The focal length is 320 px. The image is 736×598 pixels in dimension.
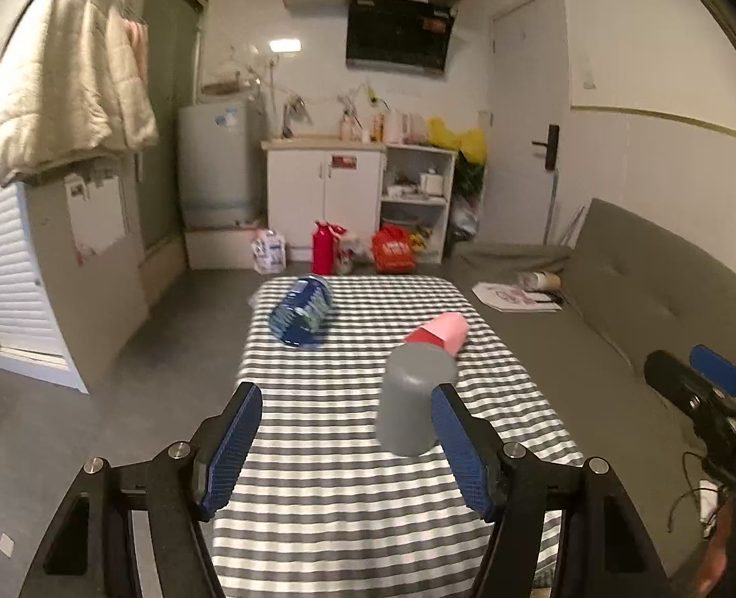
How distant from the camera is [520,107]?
1545mm

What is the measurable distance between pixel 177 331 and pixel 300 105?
1.725 m

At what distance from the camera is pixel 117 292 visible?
106.1cm

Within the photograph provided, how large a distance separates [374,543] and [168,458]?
8.80 inches

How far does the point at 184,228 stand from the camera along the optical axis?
5.865 ft

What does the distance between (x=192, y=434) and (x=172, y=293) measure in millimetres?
1061

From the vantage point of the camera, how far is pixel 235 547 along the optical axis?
0.182 meters

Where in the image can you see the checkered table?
[336,489]

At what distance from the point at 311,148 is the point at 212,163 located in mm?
606

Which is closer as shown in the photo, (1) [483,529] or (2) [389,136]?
(1) [483,529]

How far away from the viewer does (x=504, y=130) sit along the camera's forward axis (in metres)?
1.781

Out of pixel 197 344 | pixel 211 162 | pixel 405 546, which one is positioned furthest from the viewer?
pixel 211 162

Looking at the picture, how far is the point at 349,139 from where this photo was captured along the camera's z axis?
183.1 cm

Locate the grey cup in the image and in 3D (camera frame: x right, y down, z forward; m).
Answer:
(410, 402), at (0.038, 0.088, 0.258)

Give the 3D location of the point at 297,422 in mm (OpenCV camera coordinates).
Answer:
(-75, 134, 319)

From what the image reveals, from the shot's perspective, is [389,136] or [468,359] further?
[389,136]

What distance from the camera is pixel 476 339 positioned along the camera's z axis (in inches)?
19.24

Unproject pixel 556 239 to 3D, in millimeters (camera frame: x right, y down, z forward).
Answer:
(965, -308, 1383)

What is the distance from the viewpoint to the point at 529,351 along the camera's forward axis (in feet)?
2.671
